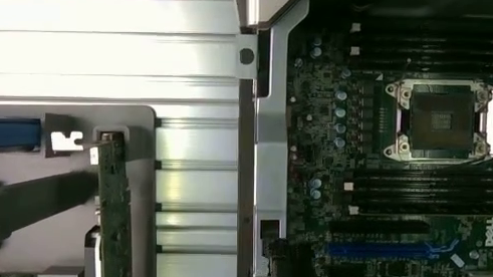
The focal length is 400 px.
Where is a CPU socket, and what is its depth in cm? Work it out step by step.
Position in the image: (440, 112)
Endpoints: (396, 119), (484, 122)
Span in the image = sqrt((484 - 396)**2 + (122 - 119)**2) = 88 px
Actual span ~ 7.9 cm
Distance from the camera = focal length * actual span / span in the image = 400 * 7.9 / 88 = 35.9 cm
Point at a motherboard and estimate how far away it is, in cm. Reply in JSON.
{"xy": [440, 174], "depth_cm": 35.3}
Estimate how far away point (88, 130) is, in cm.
36.3
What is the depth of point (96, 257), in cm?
28.9
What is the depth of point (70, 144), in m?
0.24
